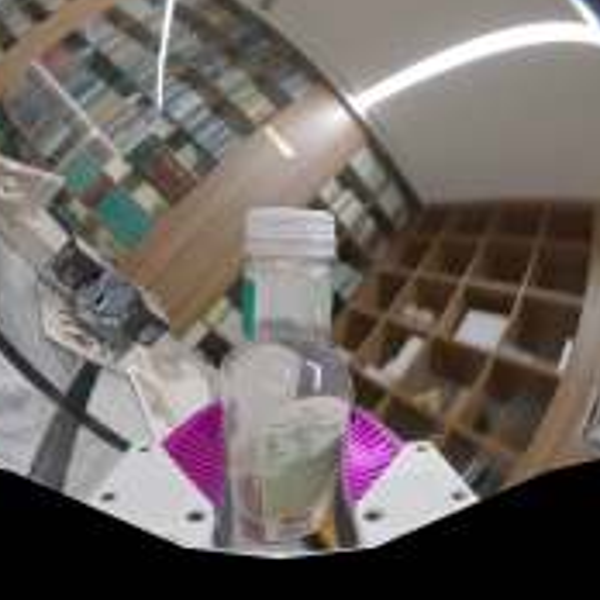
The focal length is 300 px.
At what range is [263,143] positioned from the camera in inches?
89.86

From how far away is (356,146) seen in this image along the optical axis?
106.99 inches

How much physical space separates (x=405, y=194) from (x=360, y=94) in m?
1.223

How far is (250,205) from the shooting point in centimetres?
232.2

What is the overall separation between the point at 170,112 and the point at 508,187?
3037 millimetres

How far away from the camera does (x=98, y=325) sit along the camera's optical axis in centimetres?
60.9

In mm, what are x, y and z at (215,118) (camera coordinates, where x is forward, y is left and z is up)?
(2080, 674, 1482)

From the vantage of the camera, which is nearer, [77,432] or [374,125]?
[77,432]

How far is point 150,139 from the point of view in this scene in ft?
6.153

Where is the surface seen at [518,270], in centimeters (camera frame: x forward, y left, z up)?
(213.2, -195.6, 22.8)

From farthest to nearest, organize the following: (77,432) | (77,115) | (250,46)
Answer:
(250,46), (77,115), (77,432)

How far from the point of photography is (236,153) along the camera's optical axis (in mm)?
2194

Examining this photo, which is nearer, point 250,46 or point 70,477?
point 70,477

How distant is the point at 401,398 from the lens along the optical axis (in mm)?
1772

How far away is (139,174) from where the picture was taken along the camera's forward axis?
6.375 feet

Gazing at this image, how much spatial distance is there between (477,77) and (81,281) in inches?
105.06

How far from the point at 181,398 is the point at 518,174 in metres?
2.896

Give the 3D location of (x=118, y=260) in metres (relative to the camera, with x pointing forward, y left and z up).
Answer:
(1.978, 1.367, 0.290)

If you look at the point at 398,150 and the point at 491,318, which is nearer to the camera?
the point at 491,318

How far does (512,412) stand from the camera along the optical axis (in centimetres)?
158.8

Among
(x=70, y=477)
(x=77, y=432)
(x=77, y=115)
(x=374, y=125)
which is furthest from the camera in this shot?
(x=374, y=125)

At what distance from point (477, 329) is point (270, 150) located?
85.28 inches

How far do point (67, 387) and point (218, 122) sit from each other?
2.352 metres
